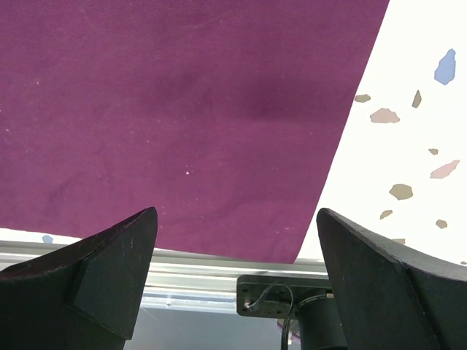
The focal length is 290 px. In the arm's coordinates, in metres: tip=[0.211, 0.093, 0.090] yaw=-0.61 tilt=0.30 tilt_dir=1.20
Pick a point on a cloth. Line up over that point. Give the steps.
Cloth: at (200, 111)
Where the gripper would land: (245, 147)
Gap right in the image ≈ -0.031 m
Gap up in the image ≈ 0.027 m
Image right, in the arm's axes = (cos(yaw), sin(yaw)) = (cos(-0.61), sin(-0.61)) = (0.820, -0.573)
Image up, in the arm's axes = (-sin(yaw), cos(yaw)) = (0.573, 0.820)
Move = gap right × image right + gap up × image up = -0.031 × (0.820, -0.573) + 0.027 × (0.573, 0.820) = (-0.010, 0.040) m
Goal = tip + move = (0.211, 0.093) + (-0.010, 0.040) = (0.201, 0.133) m
Distance to move = √((-0.010)² + 0.040²) = 0.041 m
Lined up already (within 0.02 m)? 0.041 ≥ 0.02, so no
